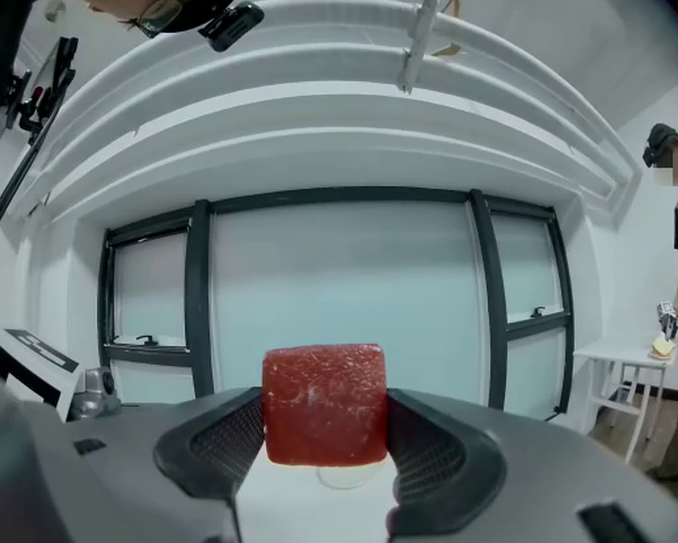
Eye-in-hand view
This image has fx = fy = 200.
Find the distance between the red block at column 325, row 403 and the camera.
I'd say 8.1cm.

Is point column 491, row 223 less than 60cm out from the lens?
no

Between point column 421, row 297 and point column 196, row 320, which is nearer the lens?
It looks like point column 196, row 320 is nearer.

How far back from the lens is point column 294, row 328?
Somewhere near 97.0cm.

How far does the red block at column 325, row 403 sit from point column 240, row 264?
About 108.4cm, straight-line.

Work out whether point column 194, row 264 or point column 455, row 247 is the more distant one.
Point column 455, row 247.

What depth would a depth sensor at the camera report for point column 240, row 264?
I'd say 101.9cm.

